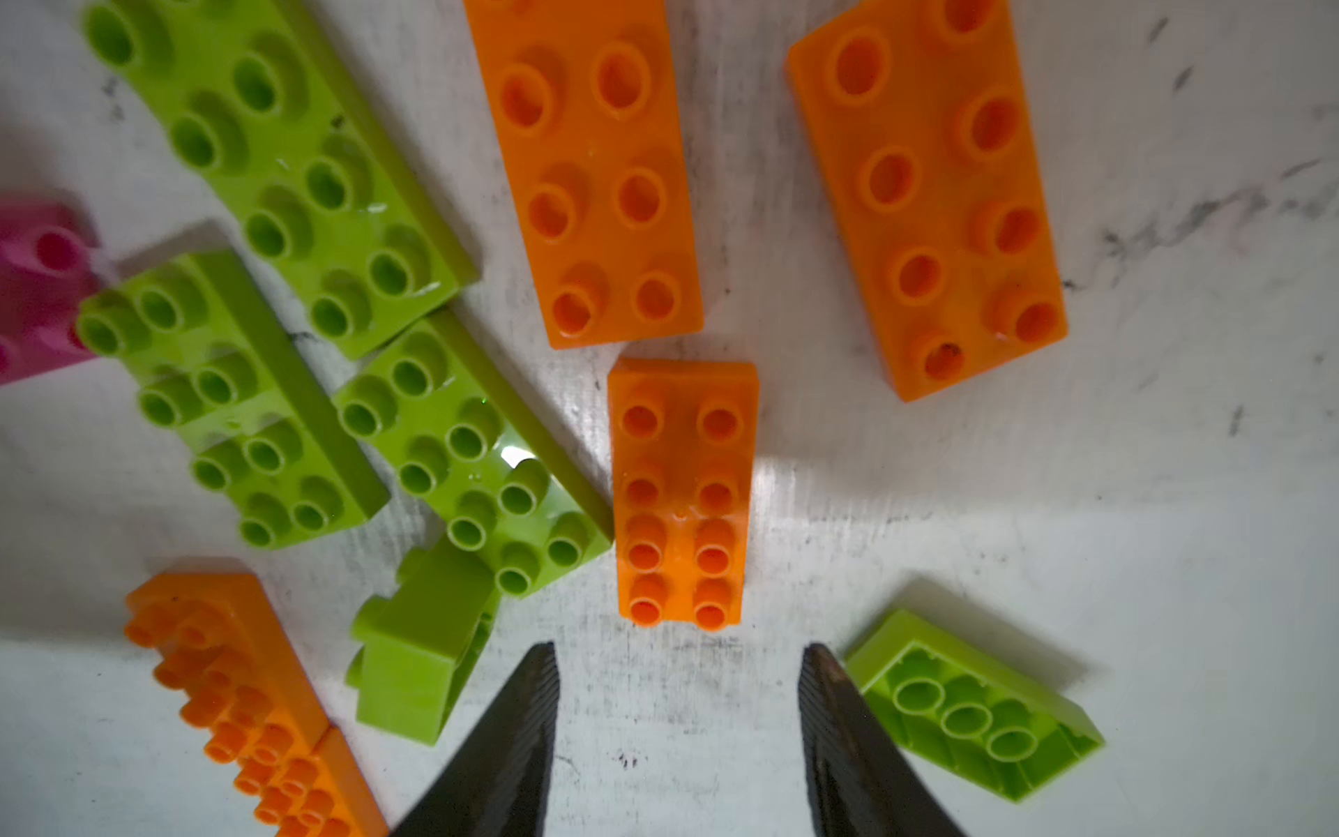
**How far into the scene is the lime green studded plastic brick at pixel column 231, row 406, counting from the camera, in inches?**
4 inches

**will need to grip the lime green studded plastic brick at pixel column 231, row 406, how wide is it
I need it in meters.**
0.03 meters

